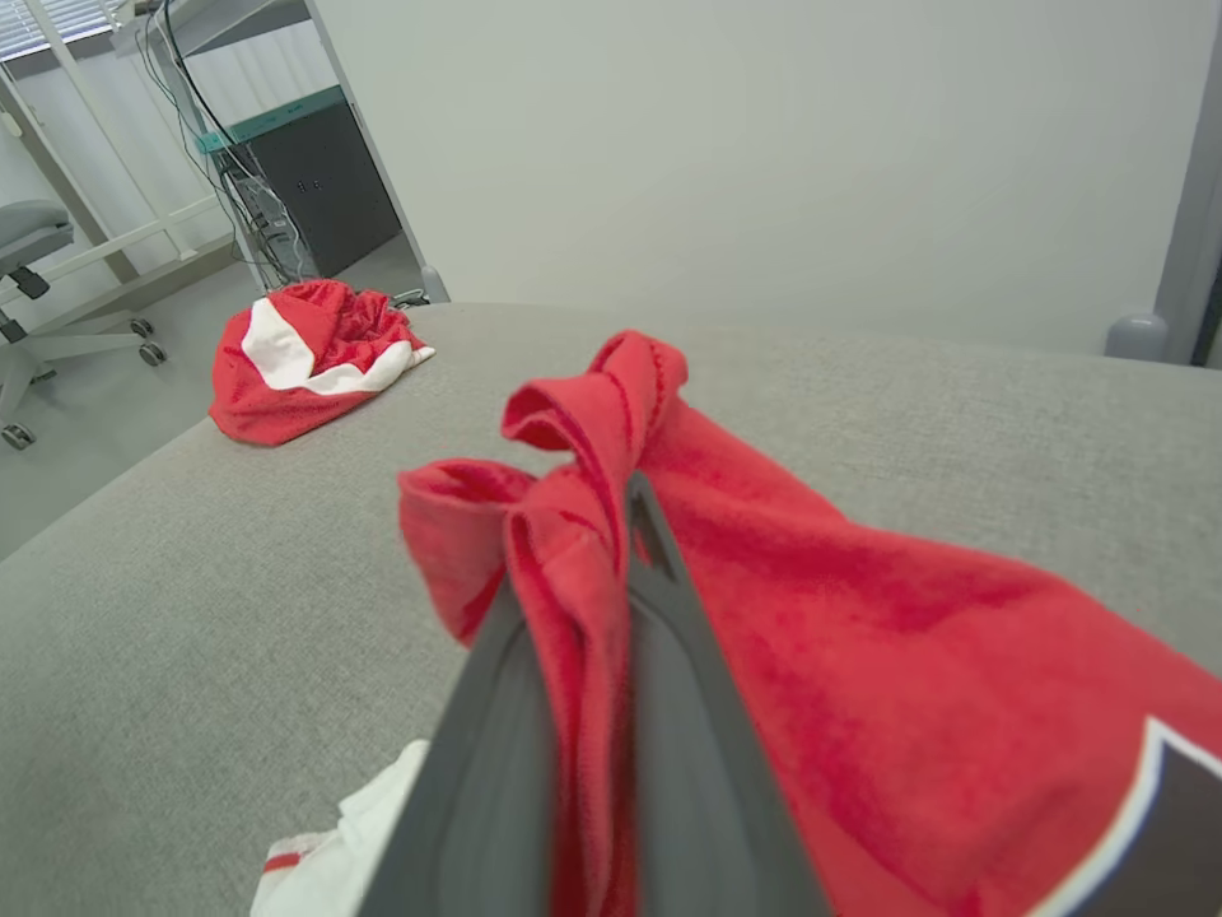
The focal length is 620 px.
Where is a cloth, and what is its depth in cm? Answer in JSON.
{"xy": [321, 345], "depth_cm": 44.5}
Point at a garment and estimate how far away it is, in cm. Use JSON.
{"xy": [321, 864], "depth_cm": 15.7}
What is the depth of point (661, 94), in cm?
61.8
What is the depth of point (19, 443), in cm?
175.6
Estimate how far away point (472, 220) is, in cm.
92.7
